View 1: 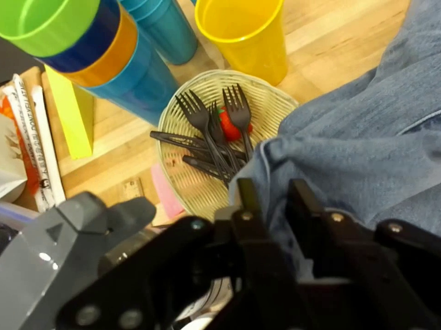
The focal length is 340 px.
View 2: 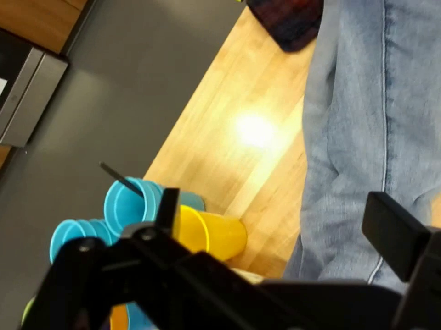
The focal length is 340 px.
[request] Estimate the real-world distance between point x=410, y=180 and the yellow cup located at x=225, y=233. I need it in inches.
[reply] 8.5 inches
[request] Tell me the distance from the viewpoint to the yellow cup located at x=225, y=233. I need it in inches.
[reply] 16.8 inches
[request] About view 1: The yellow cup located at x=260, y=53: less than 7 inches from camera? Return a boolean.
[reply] false
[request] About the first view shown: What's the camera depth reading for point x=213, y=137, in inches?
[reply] 15.5 inches
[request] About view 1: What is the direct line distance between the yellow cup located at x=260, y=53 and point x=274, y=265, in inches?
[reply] 11.2 inches
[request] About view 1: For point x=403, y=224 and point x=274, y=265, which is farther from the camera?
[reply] point x=403, y=224
